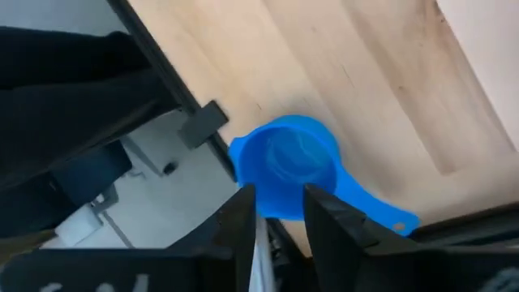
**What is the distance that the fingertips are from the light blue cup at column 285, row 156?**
130 millimetres.

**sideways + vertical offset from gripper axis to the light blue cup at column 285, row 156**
14 millimetres to the right and 36 millimetres down.

